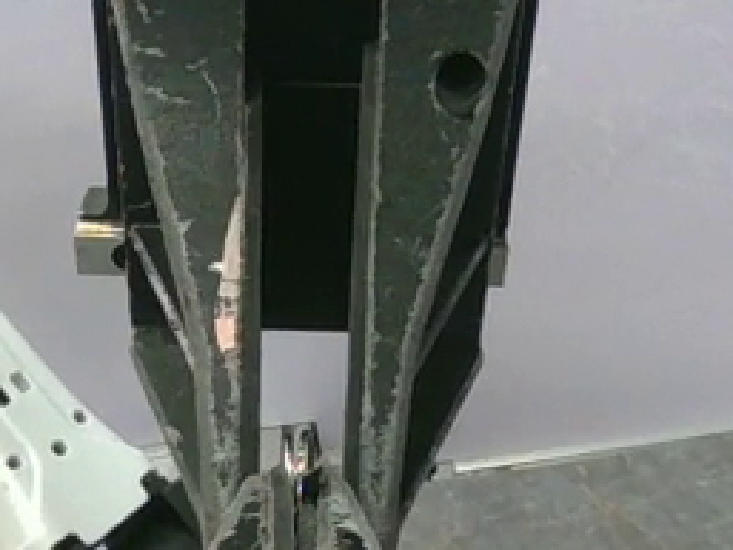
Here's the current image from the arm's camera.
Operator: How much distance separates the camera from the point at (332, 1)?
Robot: 18.9 centimetres.
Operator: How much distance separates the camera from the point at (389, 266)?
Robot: 17.0 centimetres.
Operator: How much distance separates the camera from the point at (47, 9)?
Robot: 69.9 centimetres.
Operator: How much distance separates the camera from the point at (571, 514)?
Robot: 67.3 centimetres.
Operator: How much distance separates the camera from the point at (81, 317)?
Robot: 78.0 centimetres.
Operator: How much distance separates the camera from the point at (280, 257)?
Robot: 21.8 centimetres.
